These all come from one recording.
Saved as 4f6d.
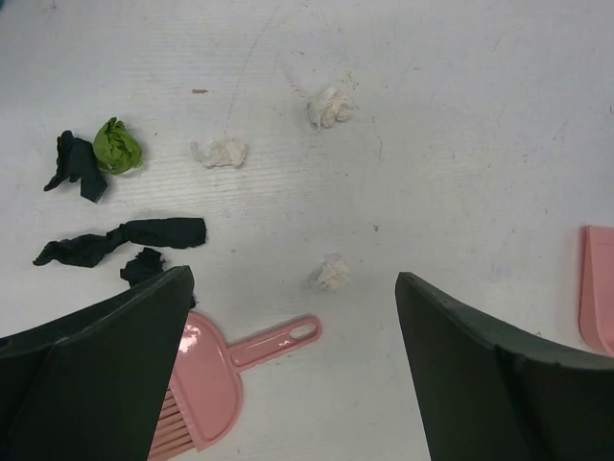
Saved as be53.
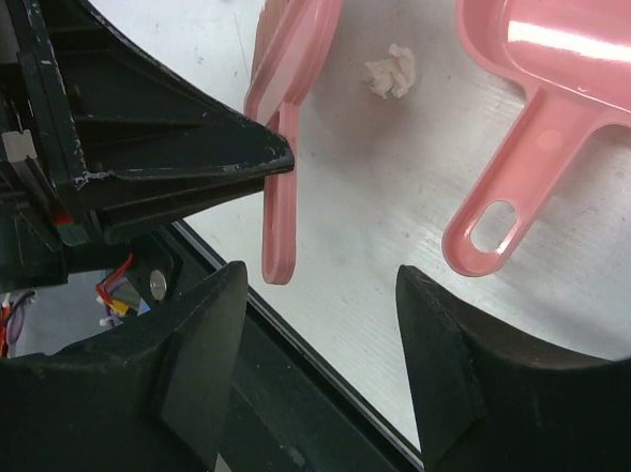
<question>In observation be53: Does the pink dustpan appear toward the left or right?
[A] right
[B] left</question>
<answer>A</answer>
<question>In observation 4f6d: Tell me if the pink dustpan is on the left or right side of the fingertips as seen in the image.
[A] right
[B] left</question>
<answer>A</answer>
